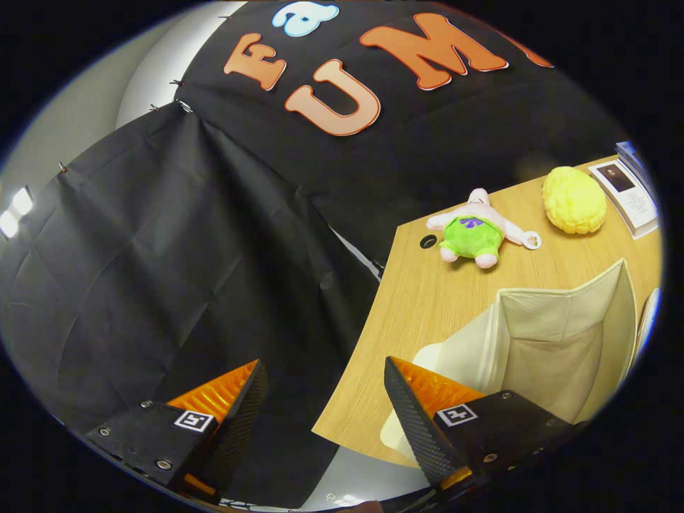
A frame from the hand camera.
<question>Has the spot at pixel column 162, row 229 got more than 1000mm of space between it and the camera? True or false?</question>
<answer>false</answer>
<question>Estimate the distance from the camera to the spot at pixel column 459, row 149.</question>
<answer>The depth is 588mm.</answer>
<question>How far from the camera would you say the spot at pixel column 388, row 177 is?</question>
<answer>About 782mm.</answer>
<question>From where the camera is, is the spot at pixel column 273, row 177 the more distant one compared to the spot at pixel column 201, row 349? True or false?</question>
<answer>true</answer>
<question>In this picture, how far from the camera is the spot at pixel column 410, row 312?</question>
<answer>Roughly 520mm from the viewpoint.</answer>
